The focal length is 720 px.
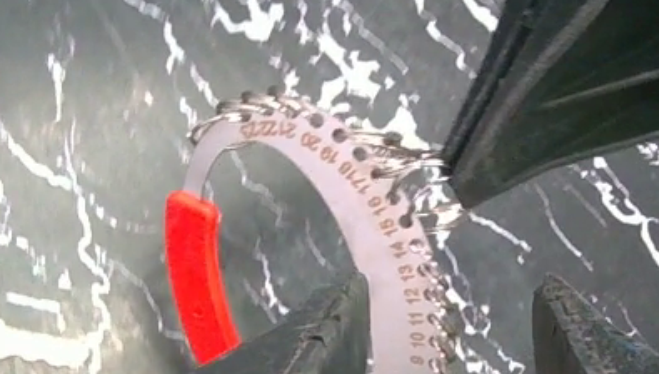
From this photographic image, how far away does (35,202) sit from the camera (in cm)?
29.0

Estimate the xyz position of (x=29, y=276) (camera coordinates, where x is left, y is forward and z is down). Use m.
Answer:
(0.105, 0.279, 0.032)

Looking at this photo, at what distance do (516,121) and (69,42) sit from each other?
0.674 ft

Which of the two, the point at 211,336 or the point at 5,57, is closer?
the point at 211,336

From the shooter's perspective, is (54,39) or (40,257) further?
(54,39)

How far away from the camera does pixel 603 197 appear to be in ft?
1.258

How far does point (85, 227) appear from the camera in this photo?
29.1cm

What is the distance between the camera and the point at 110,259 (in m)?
0.290

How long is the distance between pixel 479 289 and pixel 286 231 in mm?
95

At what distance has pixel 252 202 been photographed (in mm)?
316

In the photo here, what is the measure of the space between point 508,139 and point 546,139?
13mm

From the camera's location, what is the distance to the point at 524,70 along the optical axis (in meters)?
0.180

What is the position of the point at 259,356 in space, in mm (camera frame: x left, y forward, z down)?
(9, 96, 22)

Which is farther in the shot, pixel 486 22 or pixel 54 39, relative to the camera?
pixel 486 22

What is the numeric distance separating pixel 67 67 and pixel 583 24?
0.727 ft

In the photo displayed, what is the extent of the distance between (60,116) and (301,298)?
11.9 centimetres

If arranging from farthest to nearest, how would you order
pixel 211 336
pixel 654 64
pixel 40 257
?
pixel 40 257 > pixel 211 336 > pixel 654 64

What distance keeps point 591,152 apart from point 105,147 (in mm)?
194

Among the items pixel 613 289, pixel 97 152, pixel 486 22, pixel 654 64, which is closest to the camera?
pixel 654 64

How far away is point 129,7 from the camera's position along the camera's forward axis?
1.098 ft

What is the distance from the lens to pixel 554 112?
19.4 centimetres

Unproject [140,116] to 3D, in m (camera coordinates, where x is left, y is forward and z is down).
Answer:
(0.076, 0.316, -0.029)

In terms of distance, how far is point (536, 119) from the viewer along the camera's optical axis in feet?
0.636
